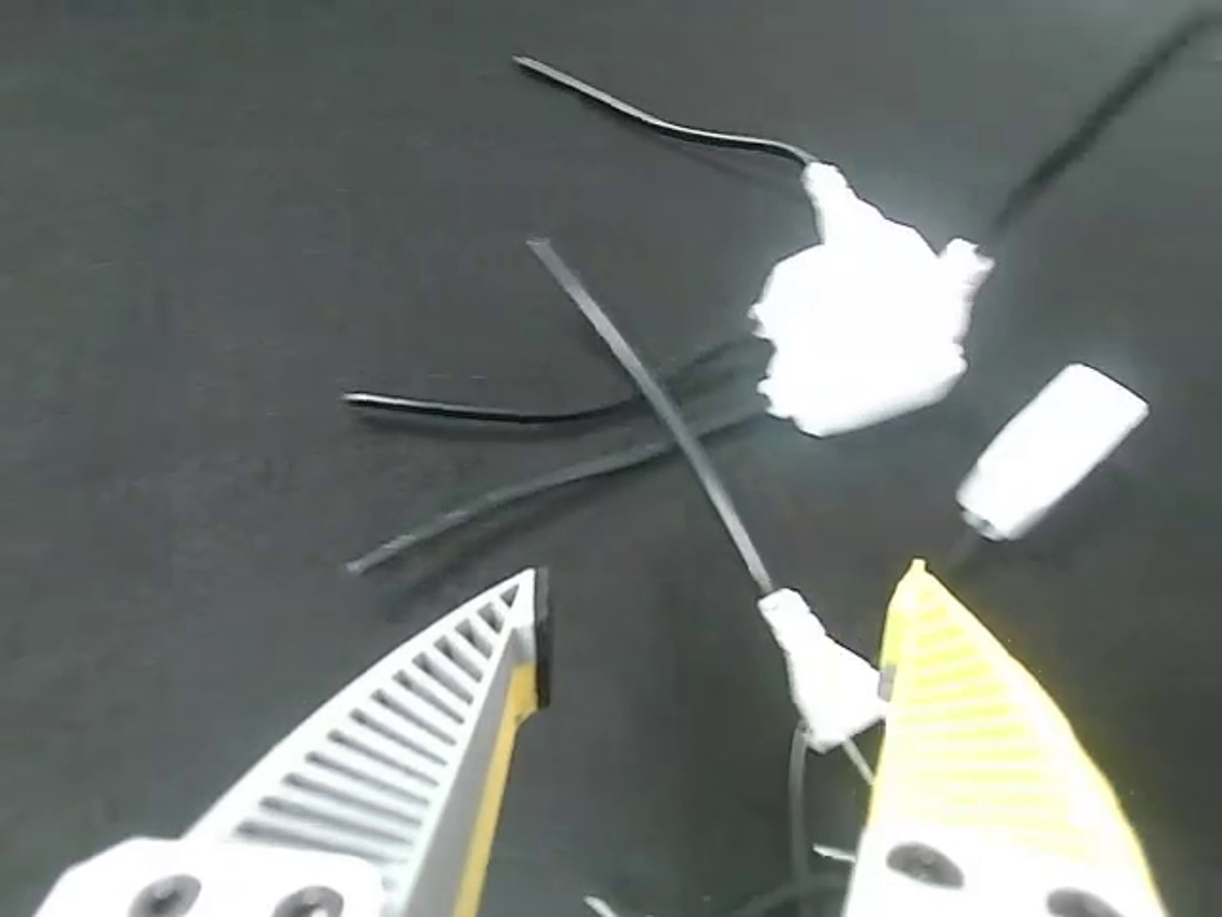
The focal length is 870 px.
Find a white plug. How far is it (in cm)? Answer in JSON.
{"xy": [1083, 411], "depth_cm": 25.6}
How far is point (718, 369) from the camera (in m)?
0.277
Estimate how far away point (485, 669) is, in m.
0.103
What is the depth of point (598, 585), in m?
0.238
